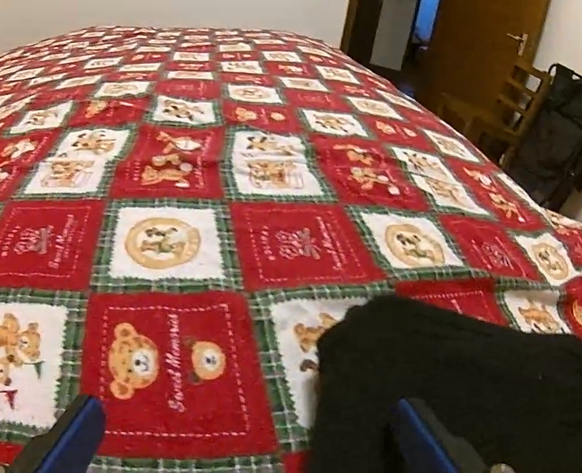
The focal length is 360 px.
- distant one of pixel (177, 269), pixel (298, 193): Pixel (298, 193).
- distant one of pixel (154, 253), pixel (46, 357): Pixel (154, 253).
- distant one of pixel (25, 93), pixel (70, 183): Pixel (25, 93).
